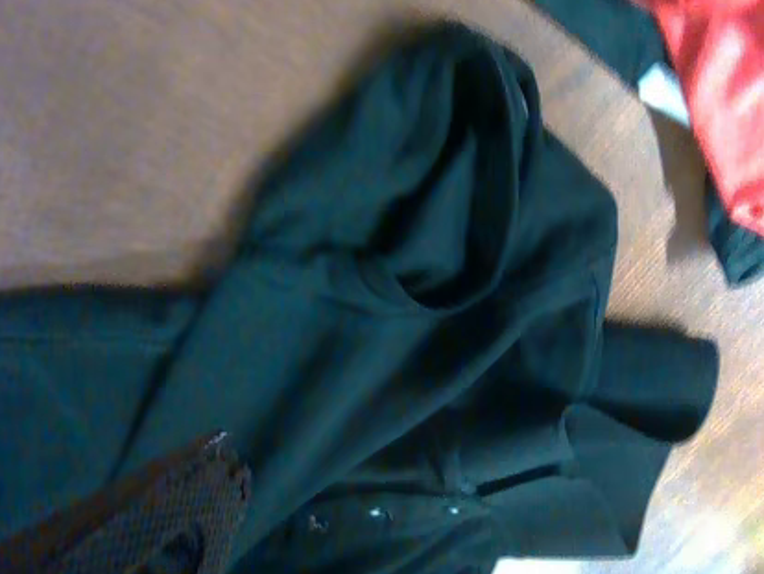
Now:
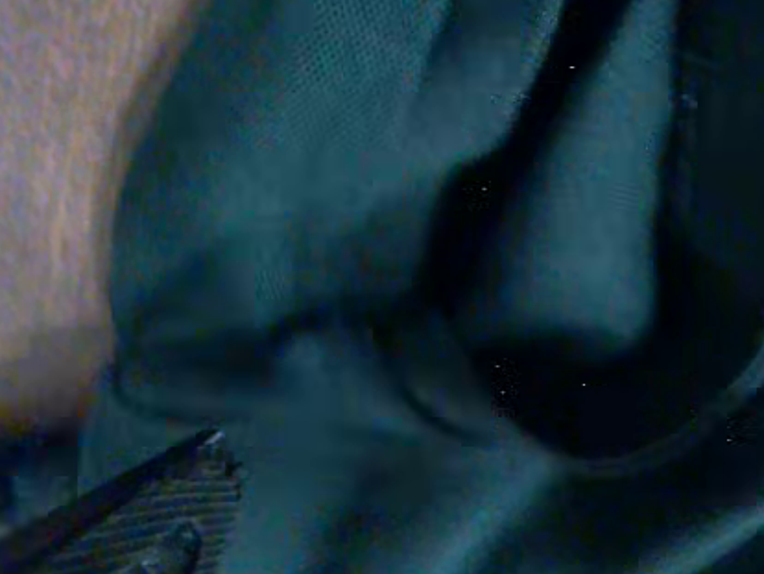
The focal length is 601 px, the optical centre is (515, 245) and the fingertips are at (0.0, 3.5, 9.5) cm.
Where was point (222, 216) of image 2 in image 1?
[302, 200]
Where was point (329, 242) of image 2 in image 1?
[341, 217]
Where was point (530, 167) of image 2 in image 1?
[425, 205]
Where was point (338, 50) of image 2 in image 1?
[364, 149]
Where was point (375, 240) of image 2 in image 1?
[359, 219]
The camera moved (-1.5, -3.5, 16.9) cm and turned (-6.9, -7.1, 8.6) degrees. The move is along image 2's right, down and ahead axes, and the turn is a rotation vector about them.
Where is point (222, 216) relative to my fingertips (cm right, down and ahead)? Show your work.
In image 1: (302, 200)
Lens distortion: small
Corrected for the turn = (302, 200) rotated by (6.9, 7.1, -8.6) degrees = (371, 156)
Parallax in x = 371 - 222 = 149 px
Pixels from centre = 371 - 515 = -144 px
Depth = (focal length · move right - pixels from centre · move ahead) / parallax = (601 · (-1.5) - (-144) · 16.9) / 149 = (-901.5 - (-2433.6)) / 149 = 1532.1 / 149 = 10.3 cm
Right of the camera = (x - centre x) · depth / focal length = (222 - 515) · 10.3 / 601 = -5.0 cm
Down from the camera = (y - centre y) · depth / focal length = (216 - 245) · 10.3 / 601 = -0.5 cm
Offset = (right, down, depth) - fingertips = (-5.0, -0.5, 10.3) - (0.0, 3.5, 9.5) = (-5.0, -4.0, 0.8) cm
Between the fingers? no
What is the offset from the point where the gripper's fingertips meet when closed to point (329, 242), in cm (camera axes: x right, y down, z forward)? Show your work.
In image 1: (341, 217)
Lens distortion: small
Corrected for the turn = (341, 217) rotated by (6.9, 7.1, -8.6) degrees = (410, 166)
Parallax in x = 410 - 329 = 81 px
Pixels from centre = 410 - 515 = -105 px
Depth = (focal length · move right - pixels from centre · move ahead) / parallax = (601 · (-1.5) - (-105) · 16.9) / 81 = (-901.5 - (-1774.5)) / 81 = 873 / 81 = 10.8 cm
Right of the camera = (x - centre x) · depth / focal length = (329 - 515) · 10.8 / 601 = -3.3 cm
Down from the camera = (y - centre y) · depth / focal length = (242 - 245) · 10.8 / 601 = -0.1 cm
Offset = (right, down, depth) - fingertips = (-3.3, -0.1, 10.8) - (0.0, 3.5, 9.5) = (-3.3, -3.6, 1.3) cm
Between the fingers? no
